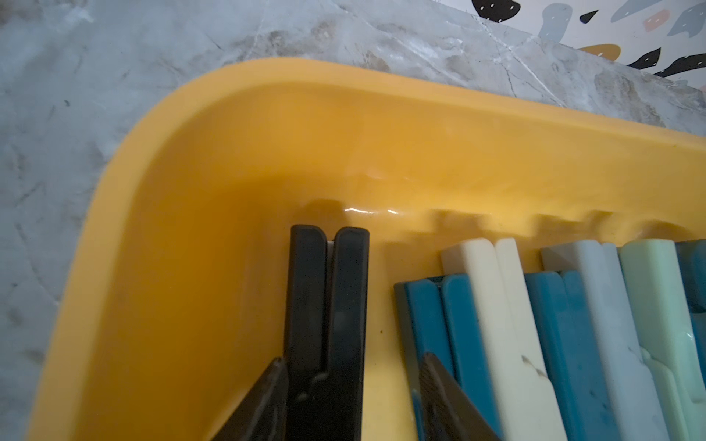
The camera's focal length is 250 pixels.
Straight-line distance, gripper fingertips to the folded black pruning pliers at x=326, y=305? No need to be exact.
1 inch

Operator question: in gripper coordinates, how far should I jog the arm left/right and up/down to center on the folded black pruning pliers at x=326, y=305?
left 8 mm / up 21 mm

